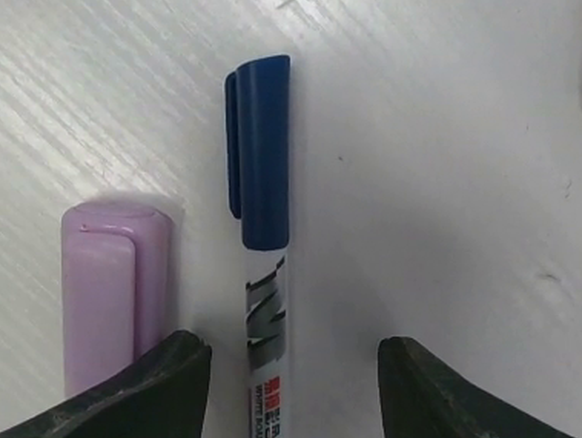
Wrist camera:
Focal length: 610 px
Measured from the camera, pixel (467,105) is 0.138 metres away.
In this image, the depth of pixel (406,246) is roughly 0.145 metres.
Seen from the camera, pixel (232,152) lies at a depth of 0.138 metres.
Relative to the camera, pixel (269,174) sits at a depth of 0.134 metres.
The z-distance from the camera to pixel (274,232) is 0.136 metres.
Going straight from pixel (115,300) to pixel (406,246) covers 0.068 metres.
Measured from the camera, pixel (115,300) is 0.132 metres away.
